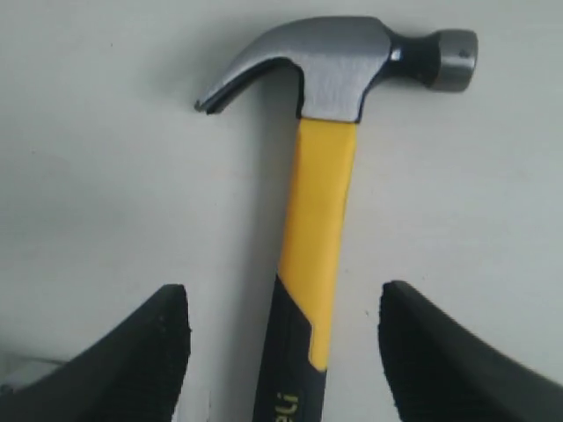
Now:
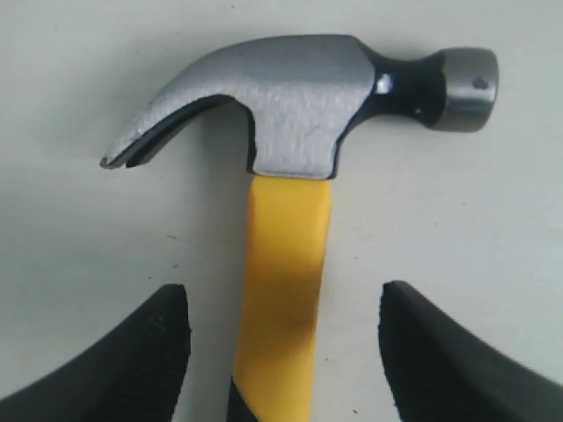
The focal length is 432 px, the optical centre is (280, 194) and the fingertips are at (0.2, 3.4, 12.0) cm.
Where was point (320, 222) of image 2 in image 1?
[347, 157]
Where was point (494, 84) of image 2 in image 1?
[474, 55]
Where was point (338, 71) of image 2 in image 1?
[364, 43]
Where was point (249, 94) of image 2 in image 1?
[301, 57]
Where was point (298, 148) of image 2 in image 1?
[334, 98]
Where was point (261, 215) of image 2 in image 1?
[305, 148]
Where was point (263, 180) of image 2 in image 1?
[308, 122]
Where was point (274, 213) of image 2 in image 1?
[314, 147]
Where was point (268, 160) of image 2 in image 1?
[312, 107]
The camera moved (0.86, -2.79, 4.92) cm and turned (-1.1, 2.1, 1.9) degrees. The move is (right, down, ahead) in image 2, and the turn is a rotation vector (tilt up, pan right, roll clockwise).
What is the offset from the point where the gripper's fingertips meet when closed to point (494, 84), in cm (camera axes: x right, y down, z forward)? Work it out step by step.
Same point in image 1: (474, 55)
Lens distortion: small
Corrected for the turn = (474, 55) rotated by (1.1, -2.1, -1.9) degrees = (452, 42)
Disparity in x = 452 − 494 = -42 px
Pixels from centre = 452 − 280 = 172 px
Depth = (focal length × move right − pixels from centre × move ahead) ÷ disparity = (432 × 0.86 − 172 × 4.92) ÷ (-42) = (371.52 − 846.24) ÷ (-42) = -474.72 ÷ (-42) = 11.3 cm
Right of the camera = (x − centre x) × depth ÷ focal length = (494 − 280) × 11.3 ÷ 432 = 5.6 cm
Down from the camera = (y − centre y) × depth ÷ focal length = (84 − 194) × 11.3 ÷ 432 = -2.9 cm
From the fingertips = (right, down, depth) − fingertips = (5.6, -2.9, 11.3) − (0.2, 3.4, 12.0) = (5.4, -6.3, -0.7) cm
Would closing now pinch that exact spot? no
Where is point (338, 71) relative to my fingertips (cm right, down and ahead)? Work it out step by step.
Same point in image 1: (364, 43)
Lens distortion: small
Corrected for the turn = (364, 43) rotated by (1.1, -2.1, -1.9) degrees = (343, 32)
Disparity in y = 32 − 71 = -39 px
Pixels from centre = 32 − 194 = -162 px
Depth = (focal length × move down − pixels from centre × move ahead) ÷ disparity = (432 × (-2.79) − (-162) × 4.92) ÷ (-39) = (-1205.28 − (-797.04)) ÷ (-39) = -408.24 ÷ (-39) = 10.5 cm
Right of the camera = (x − centre x) × depth ÷ focal length = (338 − 280) × 10.5 ÷ 432 = 1.4 cm
Down from the camera = (y − centre y) × depth ÷ focal length = (71 − 194) × 10.5 ÷ 432 = -3.0 cm
From the fingertips = (right, down, depth) − fingertips = (1.4, -3.0, 10.5) − (0.2, 3.4, 12.0) = (1.2, -6.4, -1.5) cm
Would closing now pinch that exact spot? no
